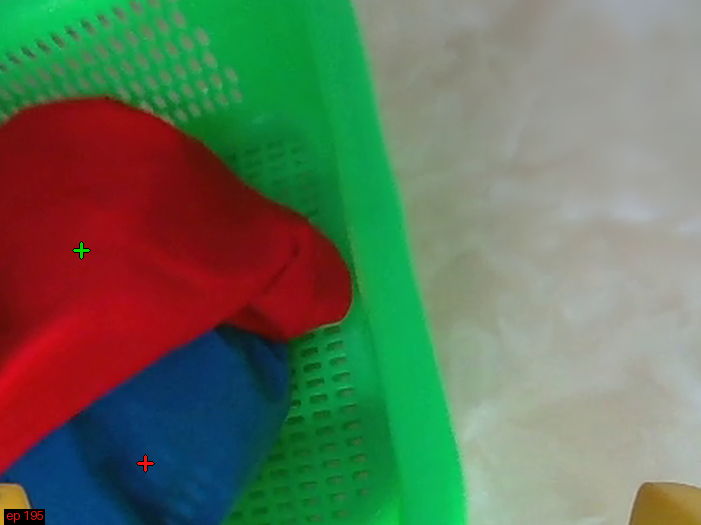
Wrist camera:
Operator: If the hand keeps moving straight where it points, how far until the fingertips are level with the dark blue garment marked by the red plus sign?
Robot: Estimated 105 mm.
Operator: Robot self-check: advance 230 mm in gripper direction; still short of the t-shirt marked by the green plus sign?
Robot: nope
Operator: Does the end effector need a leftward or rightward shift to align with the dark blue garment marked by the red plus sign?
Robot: For the dark blue garment marked by the red plus sign, it's left.
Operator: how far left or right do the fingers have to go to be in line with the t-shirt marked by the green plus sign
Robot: 88 mm to the left to line up with the t-shirt marked by the green plus sign.
